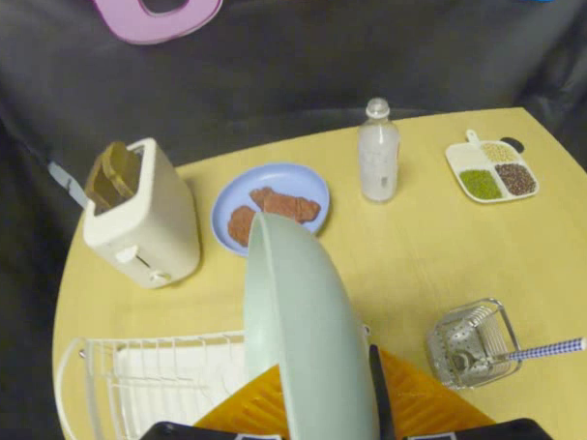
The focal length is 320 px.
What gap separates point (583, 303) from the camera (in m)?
0.320

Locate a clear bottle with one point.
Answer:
[378,153]

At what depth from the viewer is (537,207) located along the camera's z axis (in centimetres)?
44.0

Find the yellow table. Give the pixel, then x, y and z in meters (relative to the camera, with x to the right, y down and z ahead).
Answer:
[543,258], at (0.393, 0.068, 0.384)

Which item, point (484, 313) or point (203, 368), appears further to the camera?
point (203, 368)

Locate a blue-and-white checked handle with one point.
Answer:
[543,349]

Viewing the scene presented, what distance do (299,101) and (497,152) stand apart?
0.476m

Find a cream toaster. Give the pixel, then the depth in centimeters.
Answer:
(143, 215), 38.1 centimeters

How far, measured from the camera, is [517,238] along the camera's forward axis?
1.365 feet

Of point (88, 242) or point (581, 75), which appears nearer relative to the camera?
point (88, 242)

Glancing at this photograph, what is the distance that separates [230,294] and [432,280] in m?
0.299

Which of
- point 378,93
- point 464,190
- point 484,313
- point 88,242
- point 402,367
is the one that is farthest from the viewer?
point 378,93

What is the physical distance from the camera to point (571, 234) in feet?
1.286

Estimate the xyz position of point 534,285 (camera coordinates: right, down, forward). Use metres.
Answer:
(0.355, 0.112, 0.363)

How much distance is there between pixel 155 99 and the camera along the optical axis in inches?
25.93

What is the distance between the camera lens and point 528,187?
0.455 meters

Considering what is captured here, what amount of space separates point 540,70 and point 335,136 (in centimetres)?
61.3

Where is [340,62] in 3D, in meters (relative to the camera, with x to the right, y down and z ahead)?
(0.091, -0.414, 0.635)

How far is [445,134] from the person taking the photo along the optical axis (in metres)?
0.593

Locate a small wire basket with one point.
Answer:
(471,343)

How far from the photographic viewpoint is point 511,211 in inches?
17.61

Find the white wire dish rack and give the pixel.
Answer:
[148, 385]

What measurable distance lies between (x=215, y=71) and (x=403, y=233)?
56.4 cm
